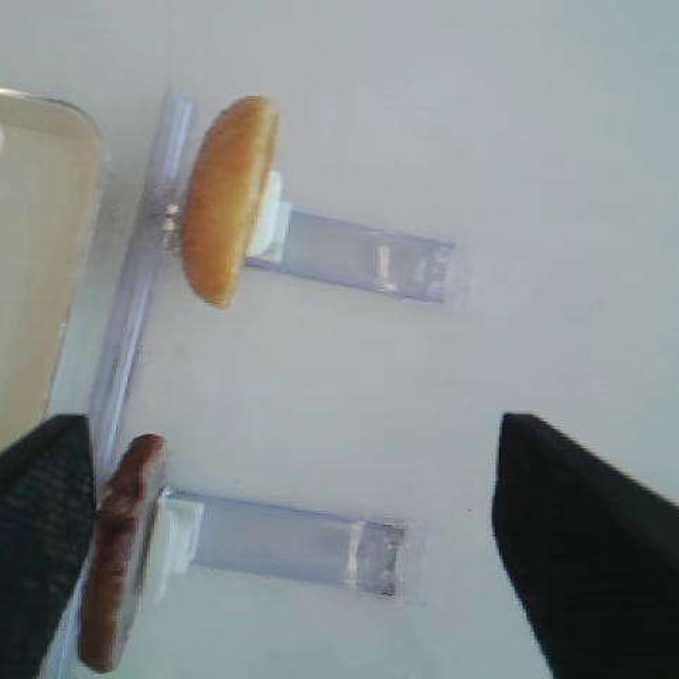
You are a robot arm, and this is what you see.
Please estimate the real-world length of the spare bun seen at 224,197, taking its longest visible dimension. 8.6 centimetres
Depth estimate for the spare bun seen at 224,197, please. 26.3 centimetres
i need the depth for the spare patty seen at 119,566 25.0 centimetres
